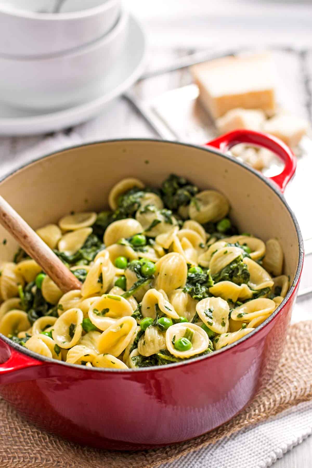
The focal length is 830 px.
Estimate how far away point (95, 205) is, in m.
0.71
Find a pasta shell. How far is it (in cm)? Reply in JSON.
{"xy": [99, 276], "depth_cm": 60.6}
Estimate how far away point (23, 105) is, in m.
0.82
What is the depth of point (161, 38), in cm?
101.2
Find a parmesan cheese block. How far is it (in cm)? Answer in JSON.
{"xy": [235, 84], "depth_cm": 84.9}
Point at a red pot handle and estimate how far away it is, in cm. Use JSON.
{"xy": [262, 142], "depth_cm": 66.4}
